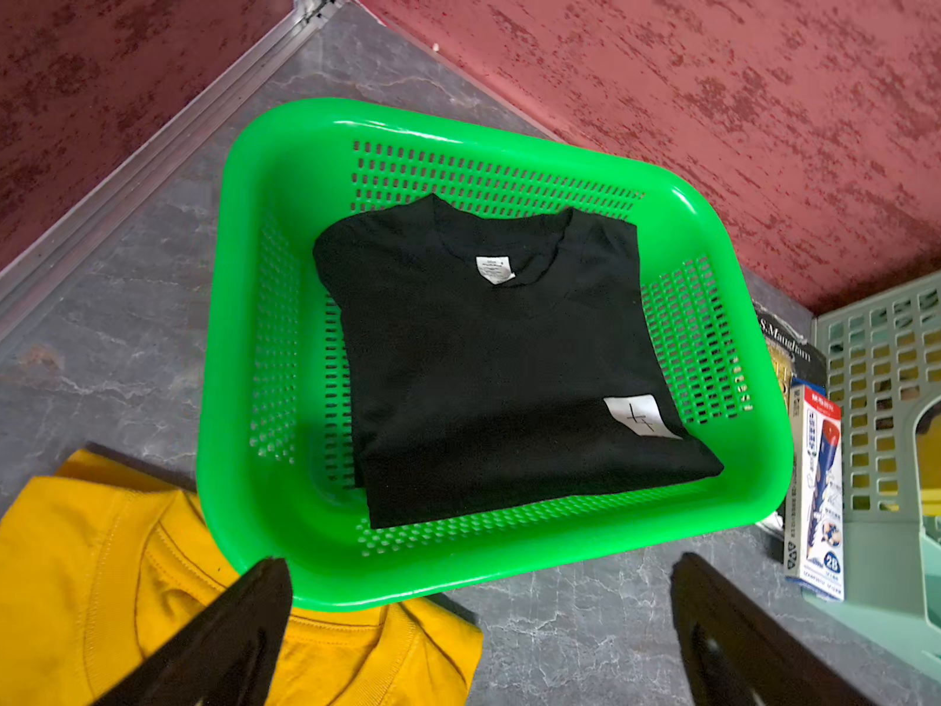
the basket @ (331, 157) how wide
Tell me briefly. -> Somewhere near 26.9 centimetres.
